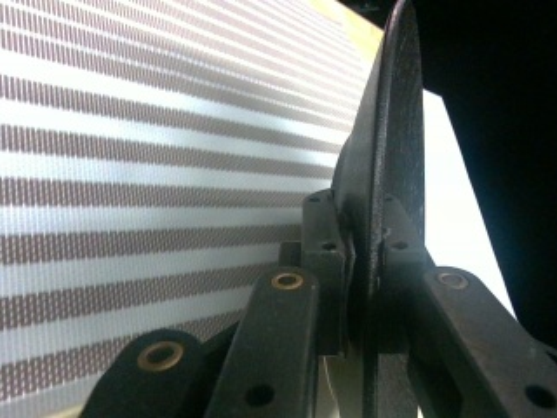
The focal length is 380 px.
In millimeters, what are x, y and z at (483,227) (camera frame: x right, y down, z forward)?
(273, 24, 481)

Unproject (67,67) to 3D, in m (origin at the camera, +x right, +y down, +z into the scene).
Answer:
(-0.097, -0.066, 0.183)

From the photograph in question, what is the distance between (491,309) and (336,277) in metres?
0.031

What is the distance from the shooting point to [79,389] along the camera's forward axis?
14.7 cm

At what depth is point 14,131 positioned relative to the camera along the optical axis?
16.0 cm

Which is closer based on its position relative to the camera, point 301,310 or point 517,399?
point 517,399

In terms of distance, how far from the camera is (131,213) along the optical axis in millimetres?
181

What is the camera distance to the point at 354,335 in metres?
0.086

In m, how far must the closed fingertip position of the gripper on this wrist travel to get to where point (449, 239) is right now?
0.339

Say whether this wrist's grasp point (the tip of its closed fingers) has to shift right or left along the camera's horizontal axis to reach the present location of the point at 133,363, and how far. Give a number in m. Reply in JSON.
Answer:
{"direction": "left", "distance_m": 0.041}

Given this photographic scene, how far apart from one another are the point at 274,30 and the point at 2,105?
8.07 inches

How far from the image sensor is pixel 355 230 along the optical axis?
94 millimetres

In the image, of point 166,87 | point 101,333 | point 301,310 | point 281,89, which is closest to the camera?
point 301,310

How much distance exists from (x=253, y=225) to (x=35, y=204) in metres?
0.107

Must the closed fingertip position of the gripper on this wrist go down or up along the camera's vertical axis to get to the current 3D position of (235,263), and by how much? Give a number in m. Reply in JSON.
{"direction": "down", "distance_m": 0.022}

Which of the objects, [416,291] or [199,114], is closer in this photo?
[416,291]

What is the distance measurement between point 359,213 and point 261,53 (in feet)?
0.737

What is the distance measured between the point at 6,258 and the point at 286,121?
0.187 m

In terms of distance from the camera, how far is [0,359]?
13.6 cm

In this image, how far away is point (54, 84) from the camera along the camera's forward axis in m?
0.177

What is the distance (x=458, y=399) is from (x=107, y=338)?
0.462ft

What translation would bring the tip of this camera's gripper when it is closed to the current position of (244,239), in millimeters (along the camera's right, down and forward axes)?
(-39, 10, 107)

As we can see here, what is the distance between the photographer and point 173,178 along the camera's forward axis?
201 millimetres

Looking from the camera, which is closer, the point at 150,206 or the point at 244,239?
the point at 150,206

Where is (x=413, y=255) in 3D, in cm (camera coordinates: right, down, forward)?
(3.0, 1.0, 8.0)

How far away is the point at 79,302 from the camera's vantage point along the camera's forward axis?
0.511 feet

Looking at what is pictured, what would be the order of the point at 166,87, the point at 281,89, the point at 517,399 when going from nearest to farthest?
the point at 517,399
the point at 166,87
the point at 281,89
